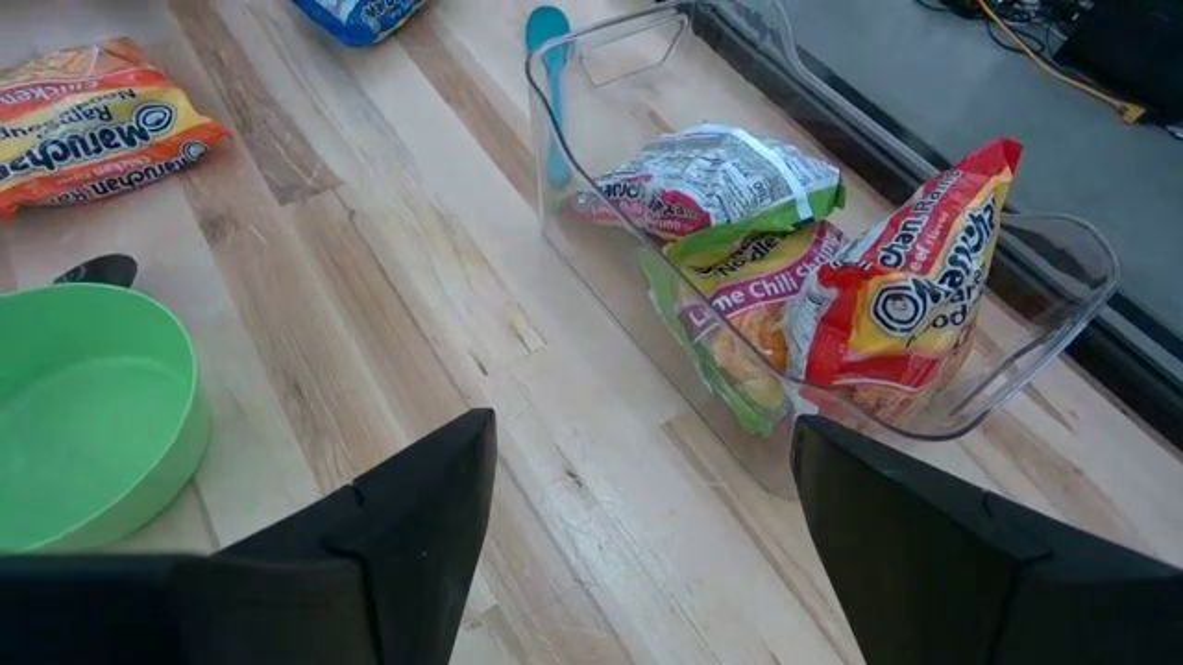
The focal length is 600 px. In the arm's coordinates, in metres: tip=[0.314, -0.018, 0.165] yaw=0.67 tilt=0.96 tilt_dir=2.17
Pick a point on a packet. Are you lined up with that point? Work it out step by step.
Packet: at (104, 130)
Going straight down, the gripper lands at: (574, 615)
Offset right in the image ≈ -0.274 m
Offset up in the image ≈ 0.241 m
Image right, in the arm's axes = (cos(yaw), sin(yaw)) = (cos(0.67), sin(0.67)) = (0.784, 0.621)
Image up, in the arm's axes = (-sin(yaw), cos(yaw)) = (-0.621, 0.784)
Move = offset right × image right + offset up × image up = -0.274 × (0.784, 0.621) + 0.241 × (-0.621, 0.784) = (-0.364, 0.019) m
New position = tip + move = (0.314, -0.018) + (-0.364, 0.019) = (-0.050, 0.001) m
Length of the move = √((-0.364)² + 0.019²) = 0.364 m
Lined up (within 0.02 m)? 0.364 ≥ 0.02, so no
